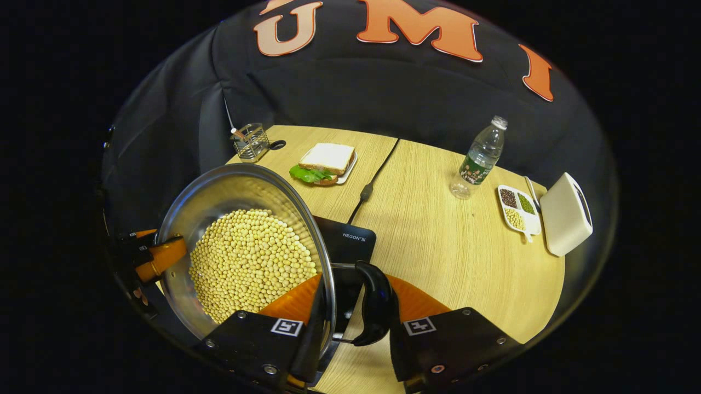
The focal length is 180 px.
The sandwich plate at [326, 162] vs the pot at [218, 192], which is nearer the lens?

The pot is nearer the lens.

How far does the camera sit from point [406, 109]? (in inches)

Roughly 18.9 in.

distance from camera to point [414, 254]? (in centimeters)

30.4 cm, roughly.

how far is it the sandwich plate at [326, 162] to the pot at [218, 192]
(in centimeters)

Approximately 25.1 cm.

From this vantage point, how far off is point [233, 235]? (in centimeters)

Close to 19.9 cm.

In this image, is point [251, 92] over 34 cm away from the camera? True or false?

True

